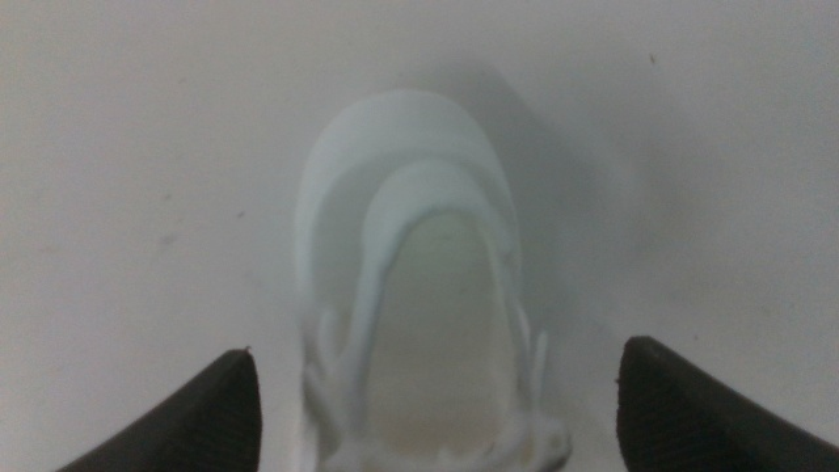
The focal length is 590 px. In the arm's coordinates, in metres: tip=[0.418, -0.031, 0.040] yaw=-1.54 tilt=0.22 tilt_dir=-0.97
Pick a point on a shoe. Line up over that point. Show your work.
Shoe: at (420, 262)
Spot straight below the gripper: (424, 339)
Offset right in the picture ≈ 0.000 m
Offset up in the picture ≈ 0.018 m
Picture right, in the arm's axes = (cos(yaw), sin(yaw)) = (cos(-1.54), sin(-1.54)) = (0.031, -1.000)
Picture up, in the arm's axes = (-sin(yaw), cos(yaw)) = (1.000, 0.031)
Move = offset right · picture right + offset up · picture up = 0.000 · (0.031, -1.000) + 0.018 · (1.000, 0.031) = (0.018, 0.001) m
New position = tip + move = (0.418, -0.031) + (0.018, 0.001) = (0.436, -0.030) m
Length of the move = √(0.018² + 0.001²) = 0.018 m
Already lined up (within 0.02 m)? 0.018 < 0.02, so yes
